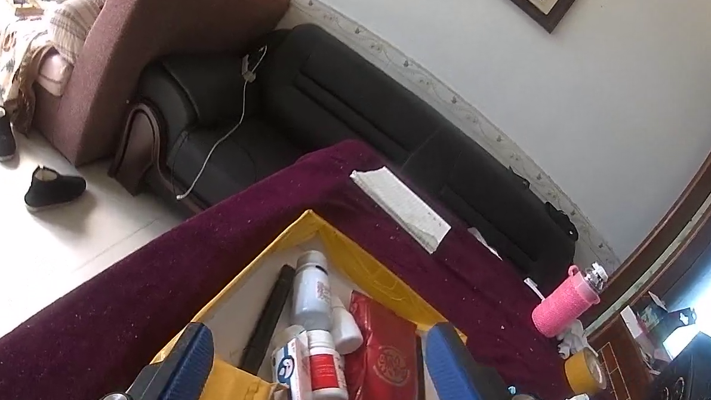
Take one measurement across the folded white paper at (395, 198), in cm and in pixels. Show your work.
True size ≈ 18.7 cm
Opposite edges: (367, 171), (441, 241)
Size in the image = √((441 - 367)² + (241 - 171)²) = 102 px
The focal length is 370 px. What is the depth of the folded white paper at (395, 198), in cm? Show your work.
Depth = focal length · true size / size in the image = 370 · 18.7 / 102 = 67.8 cm
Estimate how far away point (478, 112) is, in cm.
160.0
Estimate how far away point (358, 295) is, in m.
0.349
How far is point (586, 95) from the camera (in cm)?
136.3
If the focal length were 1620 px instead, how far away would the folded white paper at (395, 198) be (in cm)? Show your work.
Depth = focal length · true size / size in the image = 1620 · 18.7 / 102 = 297.0 cm
